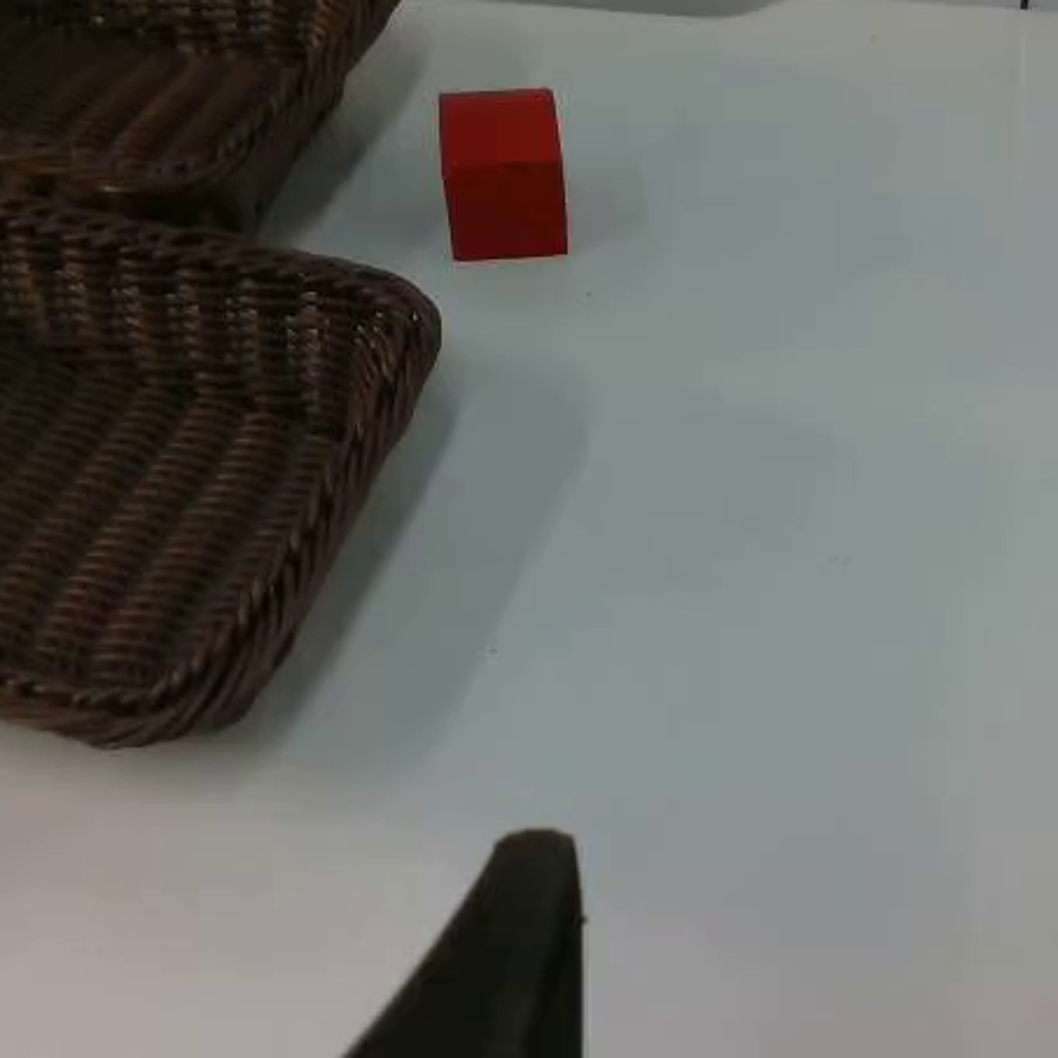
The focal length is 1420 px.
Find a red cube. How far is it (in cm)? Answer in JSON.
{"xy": [505, 171], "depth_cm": 56.4}
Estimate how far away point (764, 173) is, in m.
0.638
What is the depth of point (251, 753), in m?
0.444
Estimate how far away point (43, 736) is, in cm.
44.9
